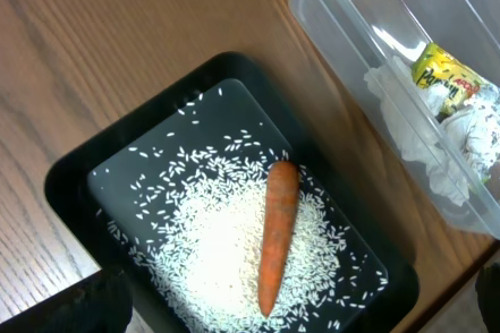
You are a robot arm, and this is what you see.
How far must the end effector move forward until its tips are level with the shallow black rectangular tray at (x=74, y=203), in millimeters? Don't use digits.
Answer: one hundred seventy-one millimetres
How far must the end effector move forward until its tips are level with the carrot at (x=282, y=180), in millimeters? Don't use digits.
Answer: one hundred ninety-nine millimetres
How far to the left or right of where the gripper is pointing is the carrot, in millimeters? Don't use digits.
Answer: left by fifteen millimetres
